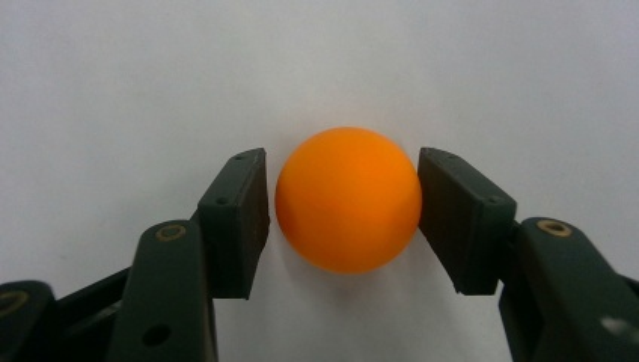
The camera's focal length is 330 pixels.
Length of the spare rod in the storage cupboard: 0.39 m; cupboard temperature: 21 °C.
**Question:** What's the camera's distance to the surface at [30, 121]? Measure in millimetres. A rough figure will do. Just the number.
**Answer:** 113

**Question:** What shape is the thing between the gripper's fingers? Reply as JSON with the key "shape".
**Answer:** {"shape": "round"}

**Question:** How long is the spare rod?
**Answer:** The spare rod is 0.39 m long.

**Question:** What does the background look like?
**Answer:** A plain, pale grey-white surface.

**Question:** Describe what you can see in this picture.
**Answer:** A gripper with two dark fingers reaches in from the bottom of the view, with one finger on each side of a bright orange, round object. Behind them is a plain, pale surface with nothing else on it.

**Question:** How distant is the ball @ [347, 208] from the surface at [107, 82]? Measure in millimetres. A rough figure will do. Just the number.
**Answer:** 97

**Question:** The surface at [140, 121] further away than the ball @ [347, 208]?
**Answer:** yep

